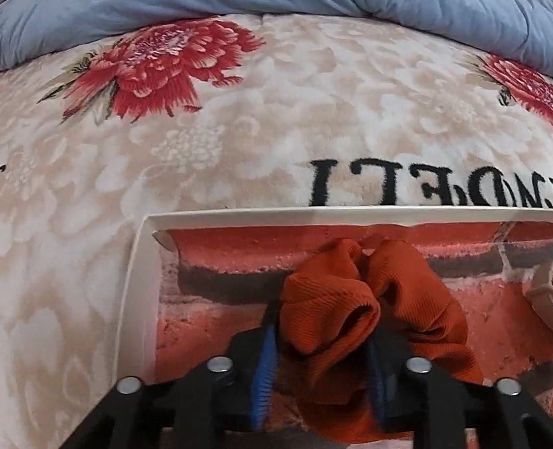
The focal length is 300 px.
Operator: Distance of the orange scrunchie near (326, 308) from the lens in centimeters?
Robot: 9.3
